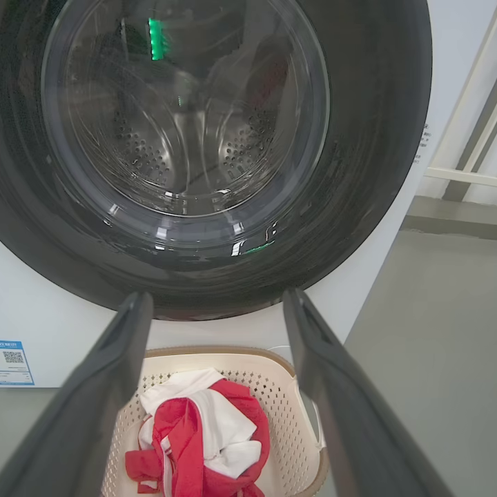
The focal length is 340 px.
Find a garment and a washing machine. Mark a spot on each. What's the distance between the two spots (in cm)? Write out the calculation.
Garment: at (183, 444), depth ≈ 42.4 cm
Washing machine: at (254, 194), depth ≈ 43.6 cm
Difference across the image ≈ 33.1 cm
Depth difference = 43.6 - 42.4 = 1.2 cm
Total distance = √(difference across the image² + depth difference²) = √(33.1² + 1.2²) = 33.1 cm
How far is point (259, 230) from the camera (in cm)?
44.2
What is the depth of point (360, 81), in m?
0.332
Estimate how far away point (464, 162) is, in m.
1.498
